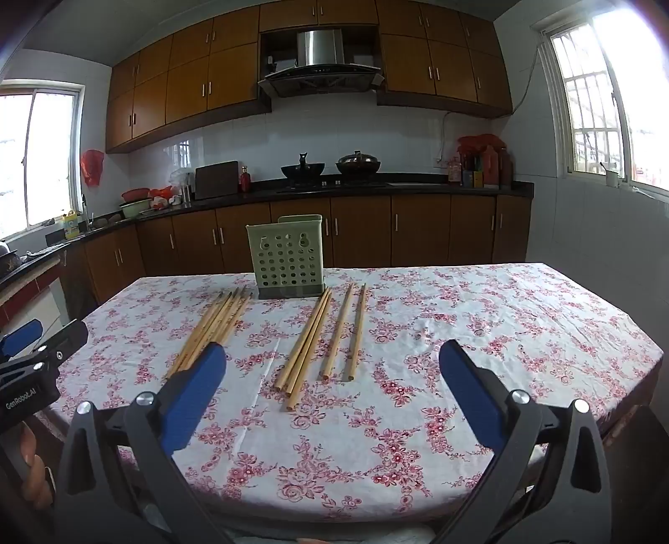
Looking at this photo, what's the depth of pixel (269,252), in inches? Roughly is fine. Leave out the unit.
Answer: 18
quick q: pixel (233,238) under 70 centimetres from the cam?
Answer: no
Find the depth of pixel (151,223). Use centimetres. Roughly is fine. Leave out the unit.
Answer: 158
